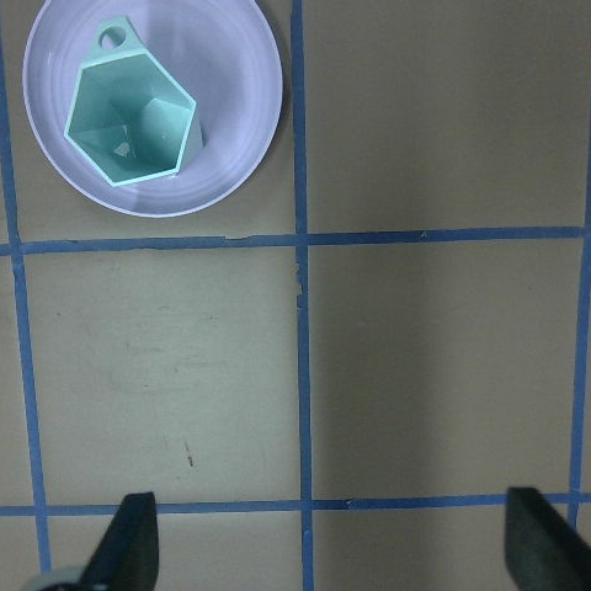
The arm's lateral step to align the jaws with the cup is 14 cm to the left.
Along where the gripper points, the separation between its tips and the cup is 32 cm.
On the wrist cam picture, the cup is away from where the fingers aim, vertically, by 16 cm up.
